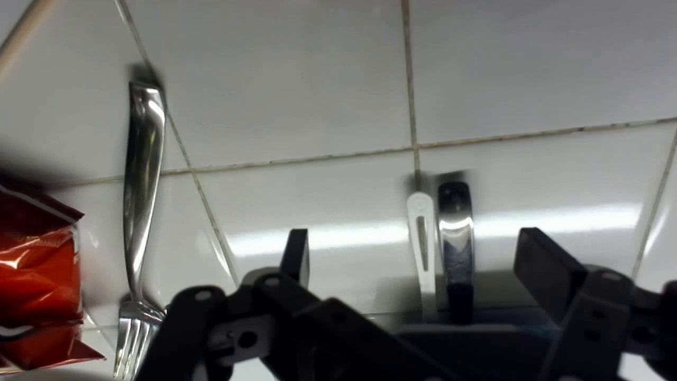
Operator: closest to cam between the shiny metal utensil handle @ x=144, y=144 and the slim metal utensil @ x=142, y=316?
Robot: shiny metal utensil handle
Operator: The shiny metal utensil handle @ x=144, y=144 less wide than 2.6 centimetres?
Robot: yes
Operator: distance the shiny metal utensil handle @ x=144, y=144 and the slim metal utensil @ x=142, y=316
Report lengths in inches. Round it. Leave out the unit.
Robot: 5
